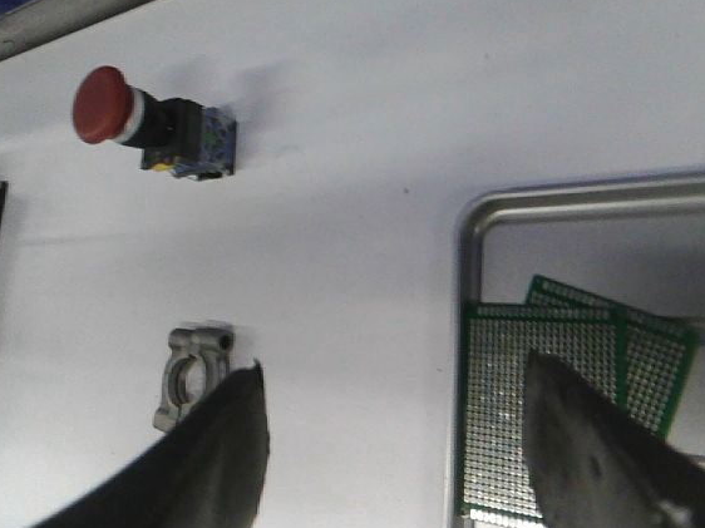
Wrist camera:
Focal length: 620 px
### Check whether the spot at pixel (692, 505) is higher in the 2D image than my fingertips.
no

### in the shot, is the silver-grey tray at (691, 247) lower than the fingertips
no

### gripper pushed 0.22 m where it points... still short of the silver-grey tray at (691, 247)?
no

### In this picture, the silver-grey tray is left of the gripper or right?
right

